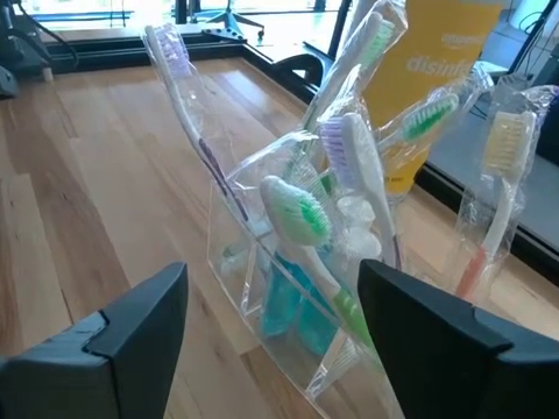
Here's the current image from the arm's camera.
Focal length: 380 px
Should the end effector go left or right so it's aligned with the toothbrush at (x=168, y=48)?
left

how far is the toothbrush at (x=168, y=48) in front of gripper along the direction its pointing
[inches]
4.5 inches

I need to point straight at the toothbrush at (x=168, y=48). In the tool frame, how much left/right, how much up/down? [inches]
2.0 inches left, then 2.6 inches up

